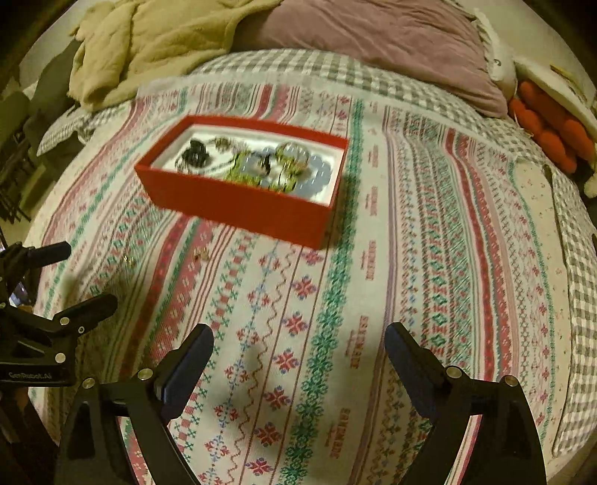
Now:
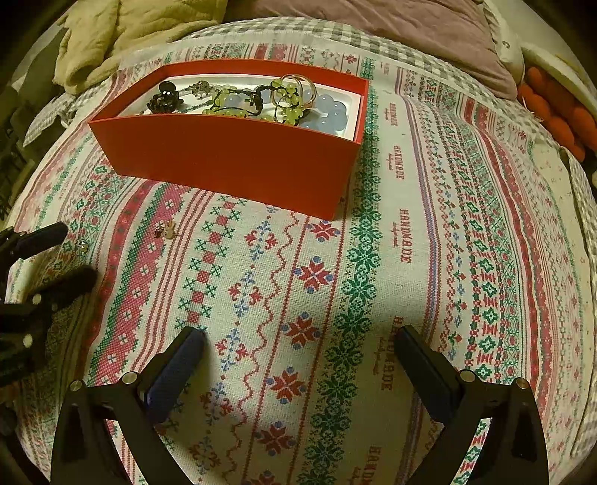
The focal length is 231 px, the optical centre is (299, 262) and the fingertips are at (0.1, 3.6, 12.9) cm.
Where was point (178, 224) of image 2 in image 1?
[212, 251]
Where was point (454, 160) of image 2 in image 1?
[423, 195]
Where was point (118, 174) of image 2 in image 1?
[155, 206]
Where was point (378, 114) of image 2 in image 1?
[362, 157]
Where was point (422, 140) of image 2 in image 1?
[397, 179]
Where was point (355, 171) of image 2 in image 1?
[338, 211]
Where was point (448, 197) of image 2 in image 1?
[411, 229]
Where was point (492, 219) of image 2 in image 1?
[452, 242]
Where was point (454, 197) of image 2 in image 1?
[417, 228]
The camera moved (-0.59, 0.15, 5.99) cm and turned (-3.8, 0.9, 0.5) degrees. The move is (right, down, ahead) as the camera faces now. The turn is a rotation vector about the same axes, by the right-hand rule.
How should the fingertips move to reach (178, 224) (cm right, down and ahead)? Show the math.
In image 1: (212, 251)
Lens distortion: too large to triangulate
Depth by eye ~ 12.1 cm
Right of the camera ~ -7.1 cm
Down from the camera ~ -2.2 cm
From the fingertips = (right, down, depth) - fingertips = (-7.1, -2.2, 12.1) - (0.1, 3.6, 12.9) = (-7.2, -5.8, -0.8) cm
Would closing now pinch that exact spot? no
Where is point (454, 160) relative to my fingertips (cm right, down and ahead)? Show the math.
In image 1: (423, 195)
Lens distortion: too large to triangulate
Depth by eye ~ 16.0 cm
Right of the camera ~ 14.1 cm
Down from the camera ~ -9.2 cm
From the fingertips = (right, down, depth) - fingertips = (14.1, -9.2, 16.0) - (0.1, 3.6, 12.9) = (14.0, -12.8, 3.1) cm
Would closing now pinch that exact spot? no
